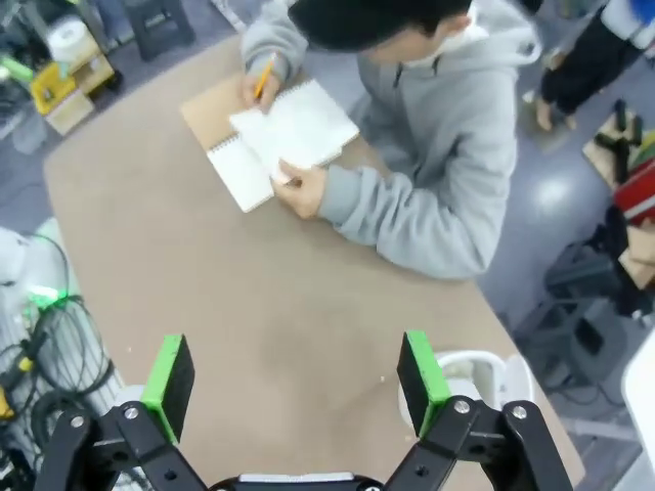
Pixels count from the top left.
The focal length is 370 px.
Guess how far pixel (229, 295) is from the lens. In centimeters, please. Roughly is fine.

59 centimeters.

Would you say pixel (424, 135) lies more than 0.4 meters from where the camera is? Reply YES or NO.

YES.

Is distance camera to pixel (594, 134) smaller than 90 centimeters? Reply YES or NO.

NO.

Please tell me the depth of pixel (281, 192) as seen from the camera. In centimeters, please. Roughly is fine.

56 centimeters.

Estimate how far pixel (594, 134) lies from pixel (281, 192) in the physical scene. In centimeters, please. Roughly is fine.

217 centimeters.

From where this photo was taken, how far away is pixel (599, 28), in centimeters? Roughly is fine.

103 centimeters.

